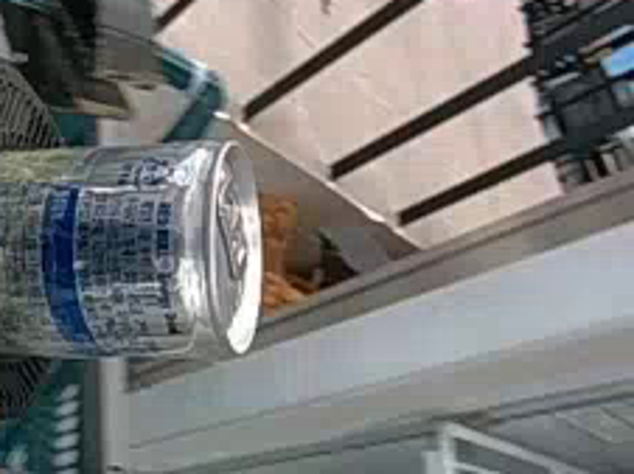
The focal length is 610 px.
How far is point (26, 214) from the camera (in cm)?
14.1
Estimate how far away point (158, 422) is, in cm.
42.1
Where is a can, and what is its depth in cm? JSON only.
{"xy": [74, 253], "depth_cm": 13.6}
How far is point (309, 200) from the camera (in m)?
1.456
